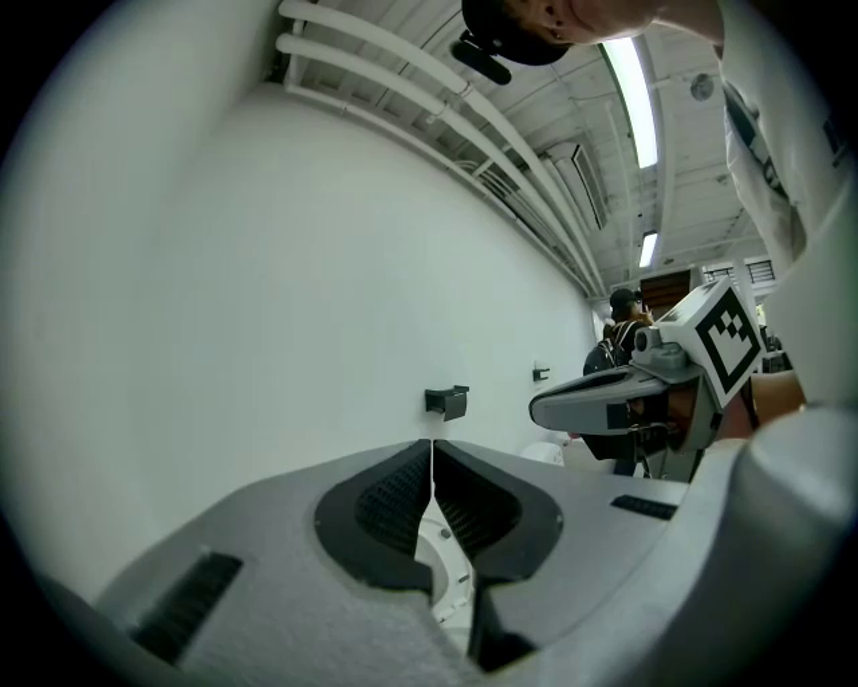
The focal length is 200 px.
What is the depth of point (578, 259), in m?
2.309
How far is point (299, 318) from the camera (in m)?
0.568
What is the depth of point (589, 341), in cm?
363.3
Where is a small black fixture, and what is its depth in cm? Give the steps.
Position in the image: (447, 400)
Opposite edges: (425, 403), (467, 403)
Apparent span = 467 − 425 = 42 px
Physical span ≈ 17.5 cm
Distance = focal length × physical span ÷ apparent span = 200 × 17.5 ÷ 42 = 83.3 cm
